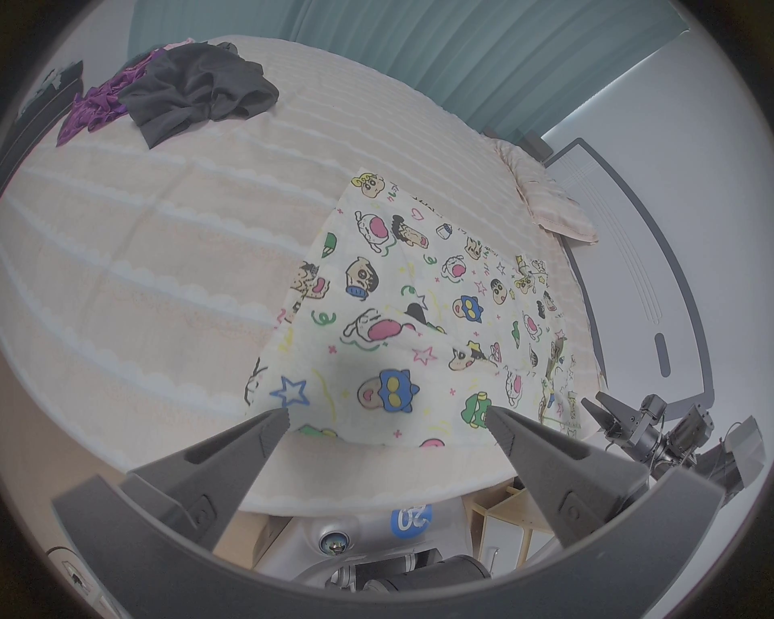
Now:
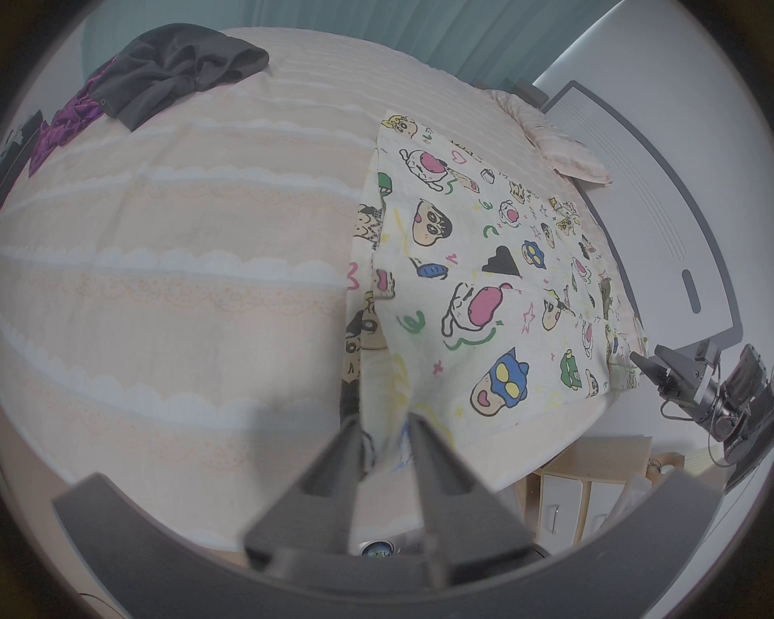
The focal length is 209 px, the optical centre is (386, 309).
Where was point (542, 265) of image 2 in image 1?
[477, 319]
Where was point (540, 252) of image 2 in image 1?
[478, 307]
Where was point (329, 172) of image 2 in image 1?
[287, 229]
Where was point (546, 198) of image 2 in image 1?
[513, 255]
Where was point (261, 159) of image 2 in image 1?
[239, 211]
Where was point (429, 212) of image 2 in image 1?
[361, 270]
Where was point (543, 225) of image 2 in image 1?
[495, 281]
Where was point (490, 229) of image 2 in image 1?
[408, 289]
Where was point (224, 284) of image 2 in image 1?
[195, 308]
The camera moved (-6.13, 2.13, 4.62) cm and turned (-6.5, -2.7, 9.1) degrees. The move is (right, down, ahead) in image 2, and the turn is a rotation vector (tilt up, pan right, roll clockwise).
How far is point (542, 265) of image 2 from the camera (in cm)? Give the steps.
Same point in image 1: (477, 319)
Lens distortion: too large to triangulate
Depth: about 22.6 cm
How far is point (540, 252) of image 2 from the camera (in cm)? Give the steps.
Same point in image 1: (478, 307)
Lens distortion: too large to triangulate
Depth: about 23.4 cm
